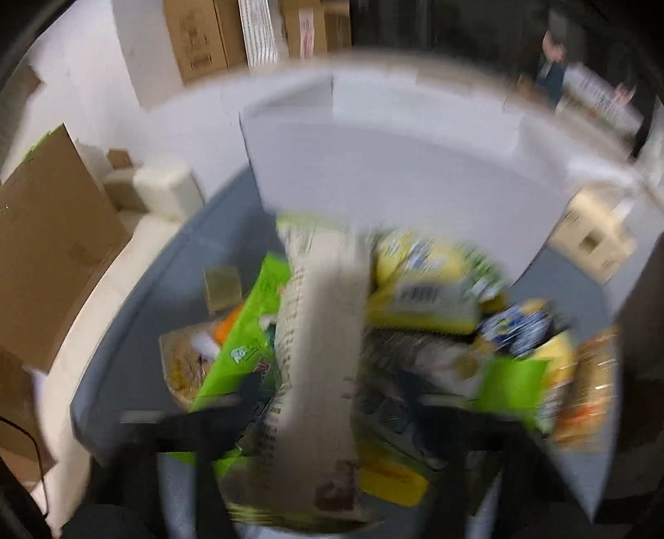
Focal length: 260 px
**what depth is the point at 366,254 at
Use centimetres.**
approx. 13.7 cm

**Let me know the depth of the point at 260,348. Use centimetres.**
approx. 14.4 cm

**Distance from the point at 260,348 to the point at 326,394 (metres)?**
approx. 0.069 m

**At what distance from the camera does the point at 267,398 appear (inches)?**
approx. 3.4 in

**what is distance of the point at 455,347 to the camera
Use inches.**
approx. 4.7 in

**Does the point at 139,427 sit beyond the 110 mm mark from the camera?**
no

